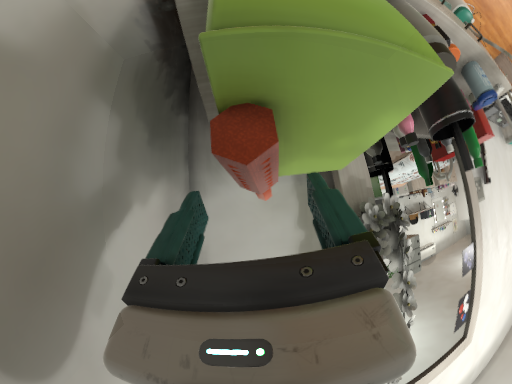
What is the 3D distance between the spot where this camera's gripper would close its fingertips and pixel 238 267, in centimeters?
9.2

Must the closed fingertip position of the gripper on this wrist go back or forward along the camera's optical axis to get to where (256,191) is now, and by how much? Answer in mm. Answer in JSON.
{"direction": "forward", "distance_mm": 67}

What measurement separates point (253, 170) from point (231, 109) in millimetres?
49

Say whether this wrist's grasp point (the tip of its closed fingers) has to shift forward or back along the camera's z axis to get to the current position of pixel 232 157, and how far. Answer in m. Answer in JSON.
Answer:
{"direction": "back", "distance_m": 0.025}

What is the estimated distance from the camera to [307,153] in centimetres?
25.6

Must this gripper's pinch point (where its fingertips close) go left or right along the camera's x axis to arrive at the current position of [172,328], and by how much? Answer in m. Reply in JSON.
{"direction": "left", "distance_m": 0.023}

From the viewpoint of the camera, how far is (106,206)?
0.452ft

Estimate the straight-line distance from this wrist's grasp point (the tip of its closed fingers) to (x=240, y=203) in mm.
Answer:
293

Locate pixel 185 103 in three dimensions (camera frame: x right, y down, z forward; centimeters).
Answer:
(-18.5, -23.3, 45.5)

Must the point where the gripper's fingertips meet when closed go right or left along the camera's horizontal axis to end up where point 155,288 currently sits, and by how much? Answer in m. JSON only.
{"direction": "left", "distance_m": 0.035}

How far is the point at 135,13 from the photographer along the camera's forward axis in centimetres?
14.8

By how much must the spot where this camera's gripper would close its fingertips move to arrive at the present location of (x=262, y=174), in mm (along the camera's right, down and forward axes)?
(7, -19, 14)

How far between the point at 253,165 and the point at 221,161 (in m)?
0.026

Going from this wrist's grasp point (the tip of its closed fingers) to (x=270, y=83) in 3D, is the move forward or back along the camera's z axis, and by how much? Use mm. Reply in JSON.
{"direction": "back", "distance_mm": 36}

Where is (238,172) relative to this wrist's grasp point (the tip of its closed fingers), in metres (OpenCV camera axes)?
(-0.013, -0.020, 0.003)

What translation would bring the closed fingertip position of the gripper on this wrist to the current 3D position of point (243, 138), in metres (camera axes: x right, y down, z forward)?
(-0.007, -0.041, -0.023)

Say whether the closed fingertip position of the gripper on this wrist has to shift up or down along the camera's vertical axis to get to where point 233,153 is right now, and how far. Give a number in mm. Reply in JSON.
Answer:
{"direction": "up", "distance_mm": 30}

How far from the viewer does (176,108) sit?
1.233 ft

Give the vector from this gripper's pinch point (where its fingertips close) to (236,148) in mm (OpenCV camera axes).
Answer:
(-12, -34, -24)

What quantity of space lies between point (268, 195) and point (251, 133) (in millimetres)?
210
